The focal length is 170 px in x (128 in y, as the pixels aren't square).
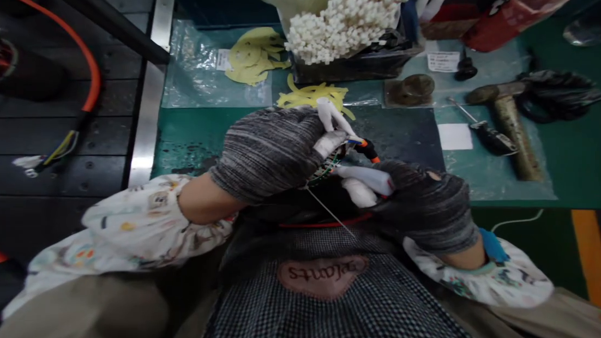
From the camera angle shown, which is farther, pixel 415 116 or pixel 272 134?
pixel 415 116

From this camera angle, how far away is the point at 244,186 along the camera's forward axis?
0.462ft

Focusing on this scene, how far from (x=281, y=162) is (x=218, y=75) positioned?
1.065 ft

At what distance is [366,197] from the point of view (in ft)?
0.54

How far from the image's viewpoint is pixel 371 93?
0.974 ft

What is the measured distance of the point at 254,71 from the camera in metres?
0.30

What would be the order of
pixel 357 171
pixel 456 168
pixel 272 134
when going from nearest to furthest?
pixel 272 134, pixel 357 171, pixel 456 168

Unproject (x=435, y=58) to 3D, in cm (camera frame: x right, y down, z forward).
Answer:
(24.4, -26.6, 29.3)

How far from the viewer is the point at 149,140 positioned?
0.32 metres

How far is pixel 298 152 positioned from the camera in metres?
0.13

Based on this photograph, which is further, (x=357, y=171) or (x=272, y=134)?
(x=357, y=171)

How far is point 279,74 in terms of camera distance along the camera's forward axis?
0.31m

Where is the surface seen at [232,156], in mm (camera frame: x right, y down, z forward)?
(-57, -14, 142)

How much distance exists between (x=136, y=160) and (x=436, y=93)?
57.5cm

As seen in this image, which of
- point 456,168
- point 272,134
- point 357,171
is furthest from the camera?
point 456,168

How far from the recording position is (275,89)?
0.30 m

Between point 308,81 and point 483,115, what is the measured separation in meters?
0.32

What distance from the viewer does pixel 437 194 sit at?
0.13m

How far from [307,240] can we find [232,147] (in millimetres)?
286

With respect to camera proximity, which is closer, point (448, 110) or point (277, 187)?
point (277, 187)

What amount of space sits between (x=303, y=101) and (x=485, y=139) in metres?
0.32

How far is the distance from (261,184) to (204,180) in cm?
5.9

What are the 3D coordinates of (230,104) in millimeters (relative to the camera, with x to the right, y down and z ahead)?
(-129, -157, 305)
